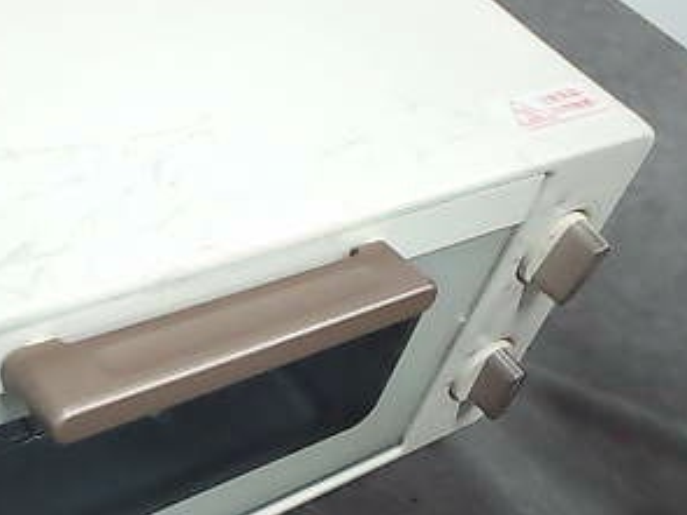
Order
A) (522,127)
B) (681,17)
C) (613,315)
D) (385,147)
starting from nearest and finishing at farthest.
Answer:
(385,147)
(522,127)
(613,315)
(681,17)

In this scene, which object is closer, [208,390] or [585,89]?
[208,390]

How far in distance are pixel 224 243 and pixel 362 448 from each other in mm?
200

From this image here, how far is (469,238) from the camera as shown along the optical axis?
386 mm

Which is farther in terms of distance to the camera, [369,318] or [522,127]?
[522,127]

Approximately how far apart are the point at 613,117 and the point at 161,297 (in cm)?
21.5

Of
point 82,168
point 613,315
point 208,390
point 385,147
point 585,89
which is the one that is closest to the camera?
point 208,390

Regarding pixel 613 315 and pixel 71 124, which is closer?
pixel 71 124

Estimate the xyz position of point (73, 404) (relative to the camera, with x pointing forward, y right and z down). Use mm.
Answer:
(254, -66, 36)

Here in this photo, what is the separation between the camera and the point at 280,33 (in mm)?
397

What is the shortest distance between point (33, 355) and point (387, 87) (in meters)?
0.179

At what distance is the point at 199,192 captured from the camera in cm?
31.3

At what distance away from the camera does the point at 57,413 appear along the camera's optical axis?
0.826 ft

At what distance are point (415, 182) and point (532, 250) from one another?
0.320 ft

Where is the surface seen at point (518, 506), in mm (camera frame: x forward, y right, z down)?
(537, 90, 128)

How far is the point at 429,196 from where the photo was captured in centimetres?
35.0

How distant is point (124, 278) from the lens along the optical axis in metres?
0.277

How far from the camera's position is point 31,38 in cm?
34.6

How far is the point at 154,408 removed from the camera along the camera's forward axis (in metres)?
0.271

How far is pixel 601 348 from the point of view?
0.660 metres

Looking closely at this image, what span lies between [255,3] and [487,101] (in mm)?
94

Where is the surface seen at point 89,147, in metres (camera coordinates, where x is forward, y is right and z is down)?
(0.312, -0.075, -0.032)

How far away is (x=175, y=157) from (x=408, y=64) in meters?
0.121
